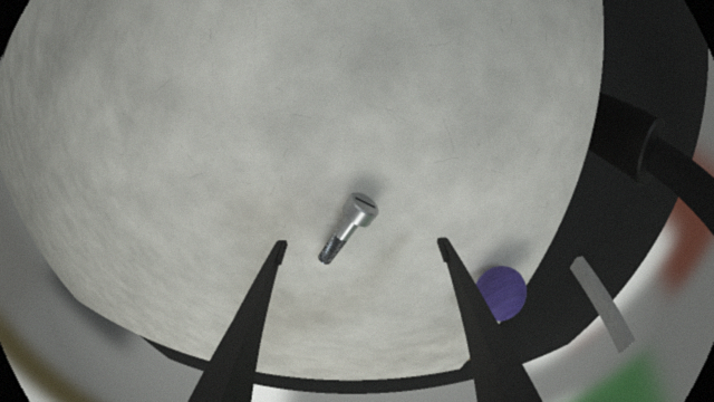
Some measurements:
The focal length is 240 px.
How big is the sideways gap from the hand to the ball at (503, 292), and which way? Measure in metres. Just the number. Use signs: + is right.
+0.128
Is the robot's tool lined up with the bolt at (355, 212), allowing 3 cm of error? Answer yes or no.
Yes
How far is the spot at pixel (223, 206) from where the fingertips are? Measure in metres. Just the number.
0.118
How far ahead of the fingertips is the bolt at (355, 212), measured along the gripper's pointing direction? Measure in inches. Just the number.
0.6
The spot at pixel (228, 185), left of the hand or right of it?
left
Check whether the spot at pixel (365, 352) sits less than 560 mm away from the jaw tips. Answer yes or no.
Yes
